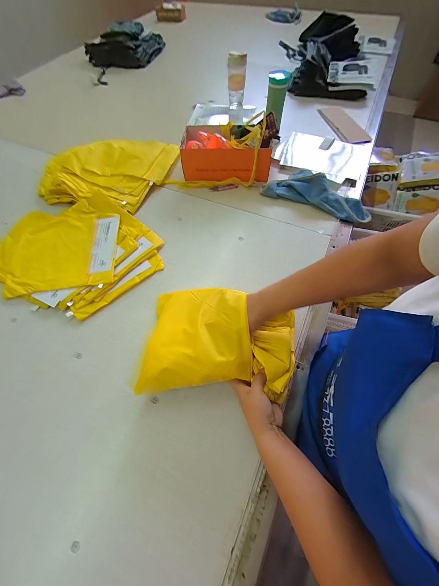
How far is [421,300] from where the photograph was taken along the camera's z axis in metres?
0.198

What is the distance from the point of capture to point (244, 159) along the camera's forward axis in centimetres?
74.4

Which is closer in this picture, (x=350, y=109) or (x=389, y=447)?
(x=389, y=447)

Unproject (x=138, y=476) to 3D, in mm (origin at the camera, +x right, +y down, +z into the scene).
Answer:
(-153, 345, 409)

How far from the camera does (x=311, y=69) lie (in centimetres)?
115.3

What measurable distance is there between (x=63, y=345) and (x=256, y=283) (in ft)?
1.680

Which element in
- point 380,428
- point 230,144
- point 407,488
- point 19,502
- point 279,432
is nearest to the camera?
point 407,488

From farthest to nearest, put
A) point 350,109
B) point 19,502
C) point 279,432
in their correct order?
1. point 350,109
2. point 19,502
3. point 279,432

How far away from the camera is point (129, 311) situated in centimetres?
56.8

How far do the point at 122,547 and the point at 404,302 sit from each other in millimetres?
564

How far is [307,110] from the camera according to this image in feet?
3.721

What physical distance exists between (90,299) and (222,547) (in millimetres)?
574

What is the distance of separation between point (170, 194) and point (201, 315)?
53.4 centimetres

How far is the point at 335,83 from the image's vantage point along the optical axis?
1.190 metres

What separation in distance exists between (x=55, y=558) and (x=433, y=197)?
2279 millimetres

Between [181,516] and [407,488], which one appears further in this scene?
[181,516]

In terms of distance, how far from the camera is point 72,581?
13.80 inches

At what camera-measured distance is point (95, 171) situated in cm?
81.5

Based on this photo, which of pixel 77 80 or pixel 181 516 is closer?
pixel 181 516

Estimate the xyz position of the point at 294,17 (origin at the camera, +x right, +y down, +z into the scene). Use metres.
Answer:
(0.610, -2.234, 1.766)

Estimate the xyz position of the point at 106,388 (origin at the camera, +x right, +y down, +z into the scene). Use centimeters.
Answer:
(-25.0, 21.2, 48.1)

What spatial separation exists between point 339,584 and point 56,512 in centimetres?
46.3

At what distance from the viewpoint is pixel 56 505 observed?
1.310 feet
